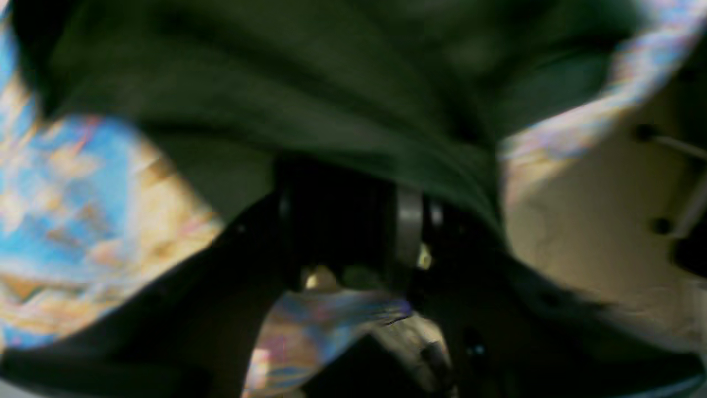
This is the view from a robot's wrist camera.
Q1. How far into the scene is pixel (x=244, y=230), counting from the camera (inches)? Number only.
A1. 3.3

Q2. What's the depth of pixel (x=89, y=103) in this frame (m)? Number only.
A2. 0.107

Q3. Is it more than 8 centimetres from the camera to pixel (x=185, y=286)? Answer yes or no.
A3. No.

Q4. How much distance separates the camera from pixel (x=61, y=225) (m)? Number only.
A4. 0.117

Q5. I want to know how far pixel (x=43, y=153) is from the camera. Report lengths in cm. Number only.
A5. 11.2

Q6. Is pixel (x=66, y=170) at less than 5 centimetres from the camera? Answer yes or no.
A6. No.

